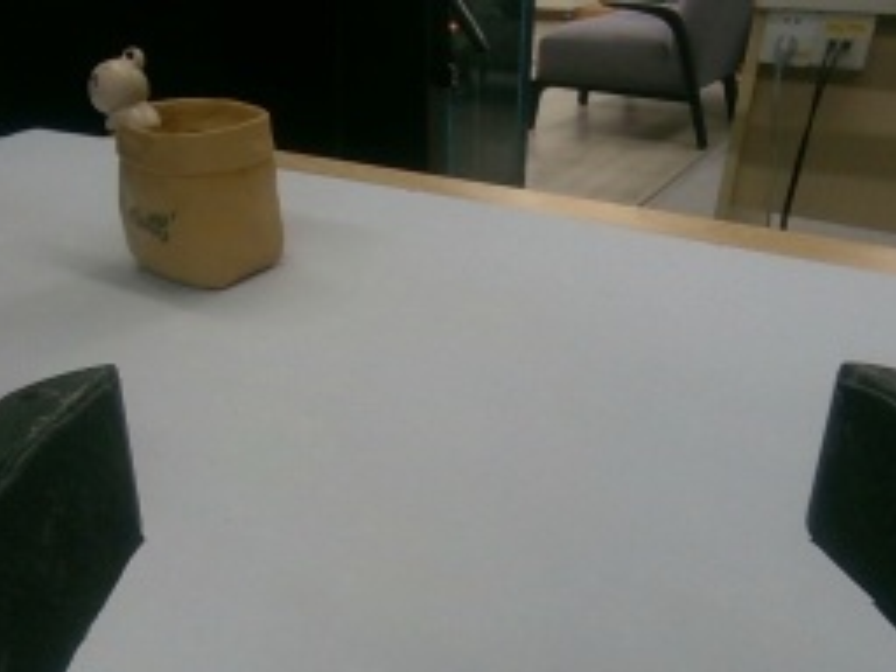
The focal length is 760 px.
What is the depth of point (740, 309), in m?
0.353
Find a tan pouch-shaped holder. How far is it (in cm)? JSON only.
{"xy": [201, 204], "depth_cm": 35.9}
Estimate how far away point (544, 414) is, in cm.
28.4
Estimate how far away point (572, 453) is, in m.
0.264
